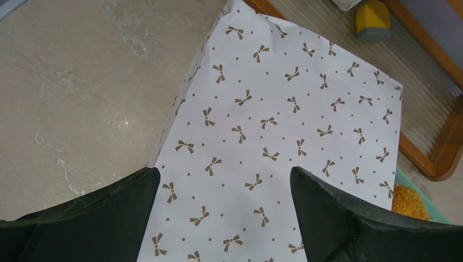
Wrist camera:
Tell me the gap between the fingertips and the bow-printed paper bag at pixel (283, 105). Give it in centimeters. 13
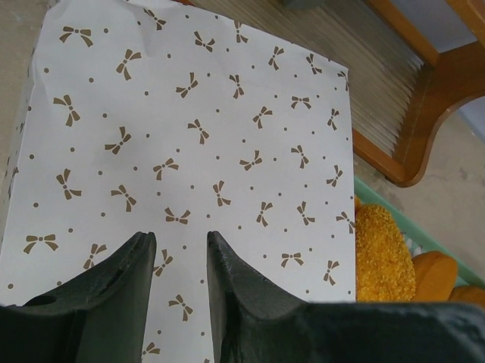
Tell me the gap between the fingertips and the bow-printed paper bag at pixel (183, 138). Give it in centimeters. 9
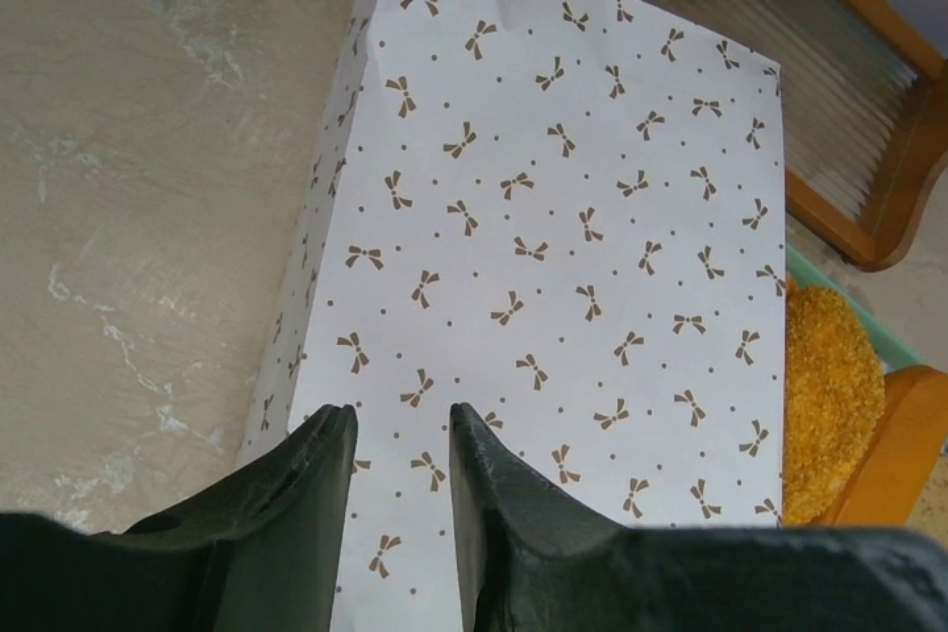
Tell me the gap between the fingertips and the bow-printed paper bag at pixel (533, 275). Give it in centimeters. 15
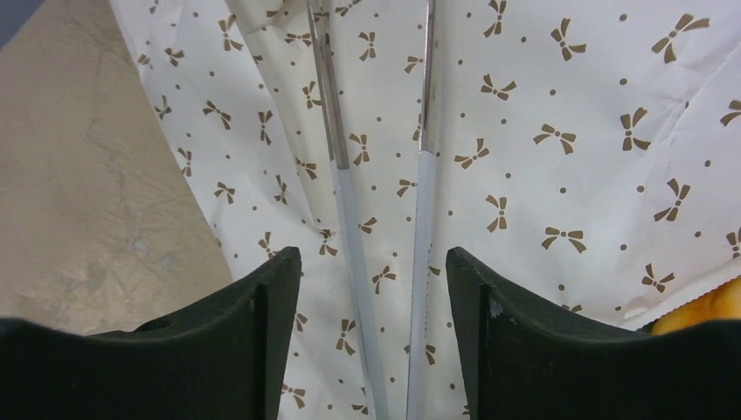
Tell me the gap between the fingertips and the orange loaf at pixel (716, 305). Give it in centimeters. 15
